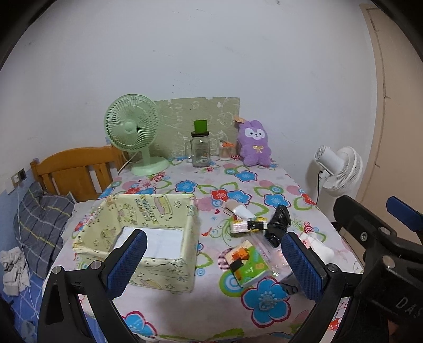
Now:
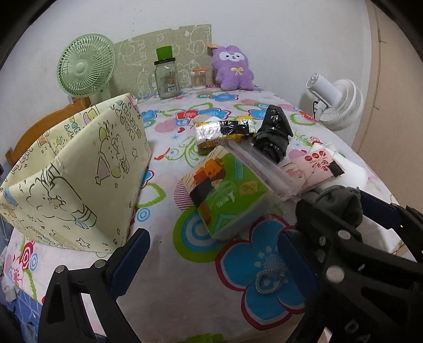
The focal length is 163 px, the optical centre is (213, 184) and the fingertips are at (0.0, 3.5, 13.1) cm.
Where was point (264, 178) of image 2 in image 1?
[268, 259]
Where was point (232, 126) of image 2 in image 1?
[254, 225]
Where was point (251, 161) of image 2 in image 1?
[262, 248]
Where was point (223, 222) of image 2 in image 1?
[246, 280]
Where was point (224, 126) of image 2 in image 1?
[249, 224]
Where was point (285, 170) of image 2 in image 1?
[280, 252]
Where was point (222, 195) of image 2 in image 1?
[247, 268]
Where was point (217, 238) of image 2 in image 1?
[242, 286]
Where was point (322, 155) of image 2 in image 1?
[304, 243]
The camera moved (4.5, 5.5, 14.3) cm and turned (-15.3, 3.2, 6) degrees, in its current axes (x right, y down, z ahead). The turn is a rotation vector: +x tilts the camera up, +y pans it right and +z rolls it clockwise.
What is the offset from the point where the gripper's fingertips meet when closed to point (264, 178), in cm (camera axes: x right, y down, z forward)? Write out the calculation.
Match in image 1: (268, 259)
Lens distortion: too large to triangulate
Estimated depth ~ 14.3 cm
Right of the camera ~ 4.7 cm
Down from the camera ~ -0.6 cm
Offset = (right, down, depth) - fingertips = (4.7, -0.6, 14.3) - (0.0, 3.5, 13.1) = (4.7, -4.1, 1.2) cm
Is that point where the fingertips would close? no
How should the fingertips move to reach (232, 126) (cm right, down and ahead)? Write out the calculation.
Match in image 1: (254, 225)
Lens distortion: too large to triangulate
Estimated depth ~ 17.9 cm
Right of the camera ~ 2.2 cm
Down from the camera ~ -6.7 cm
Offset = (right, down, depth) - fingertips = (2.2, -6.7, 17.9) - (0.0, 3.5, 13.1) = (2.2, -10.2, 4.8) cm
Is that point where the fingertips would close? no
